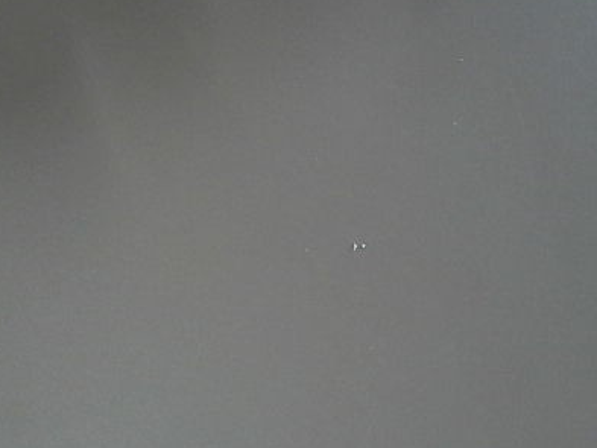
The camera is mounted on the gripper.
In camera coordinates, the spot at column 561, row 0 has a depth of 32.0 centimeters.
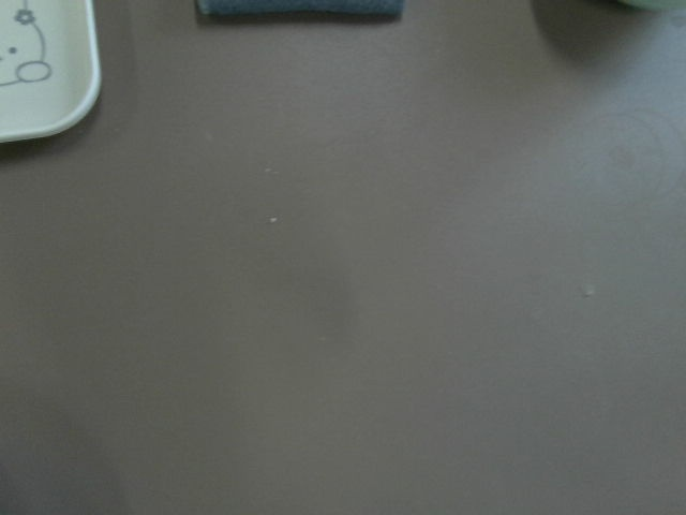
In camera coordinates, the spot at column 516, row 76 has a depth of 30.5 centimeters.
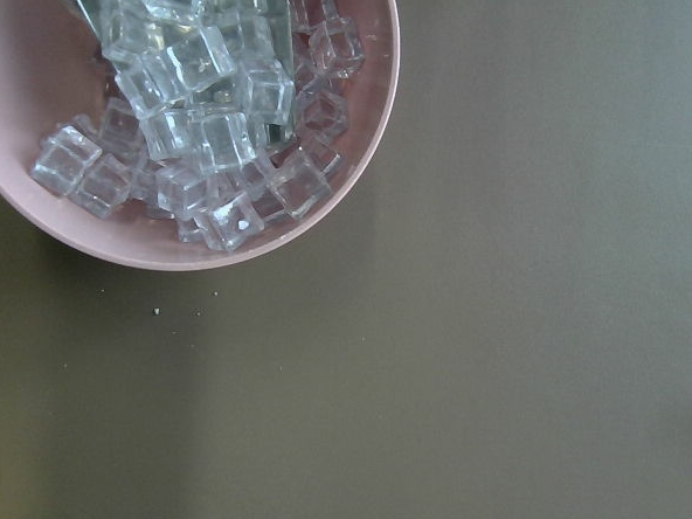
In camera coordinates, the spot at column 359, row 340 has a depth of 34.2 centimeters.
